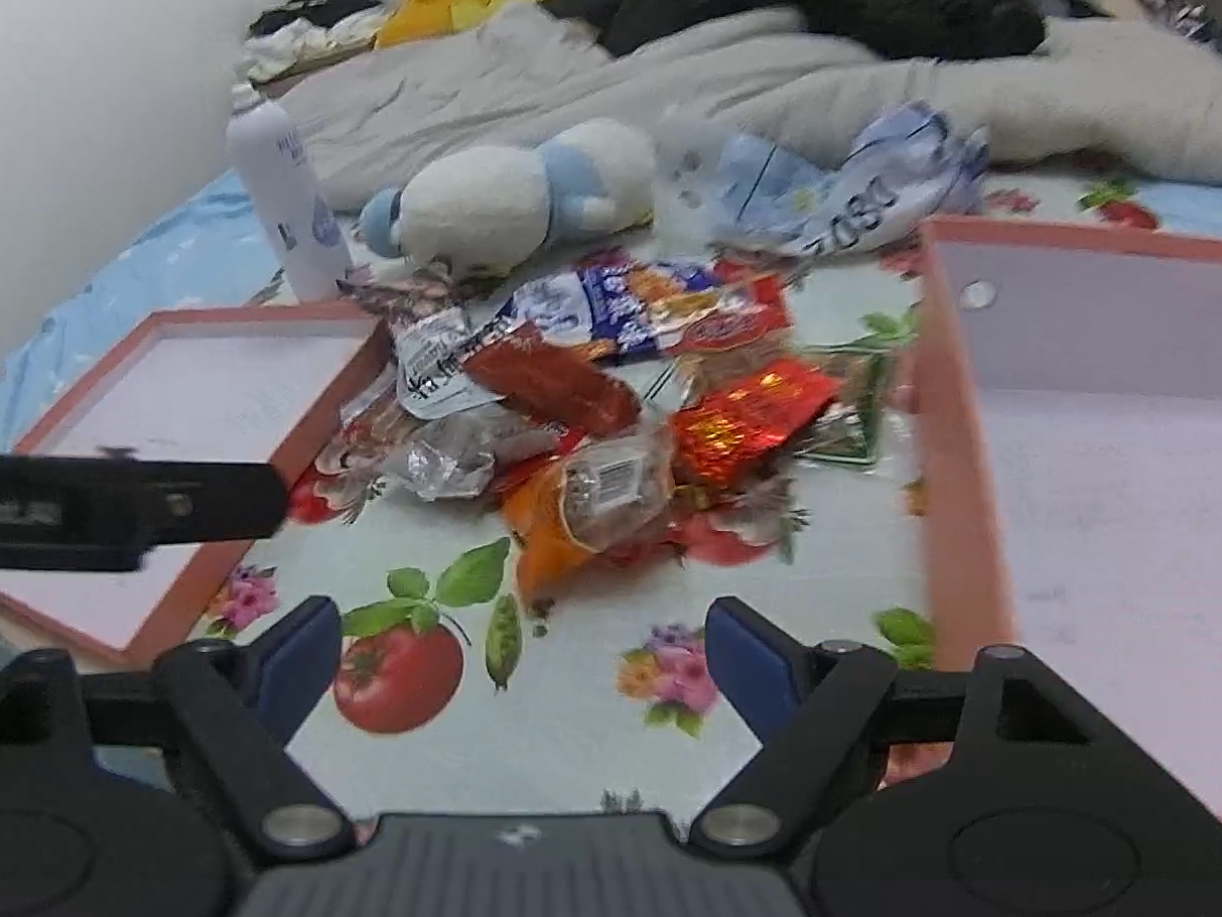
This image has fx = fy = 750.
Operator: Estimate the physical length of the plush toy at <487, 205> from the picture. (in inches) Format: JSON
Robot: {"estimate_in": 10.1}
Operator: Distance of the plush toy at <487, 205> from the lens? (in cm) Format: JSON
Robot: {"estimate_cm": 57.5}
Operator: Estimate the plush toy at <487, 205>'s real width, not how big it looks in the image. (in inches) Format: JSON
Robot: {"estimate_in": 3.9}
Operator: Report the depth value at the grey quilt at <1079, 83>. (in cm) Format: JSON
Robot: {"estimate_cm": 55.6}
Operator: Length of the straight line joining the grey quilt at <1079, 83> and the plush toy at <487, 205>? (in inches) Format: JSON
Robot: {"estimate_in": 25.1}
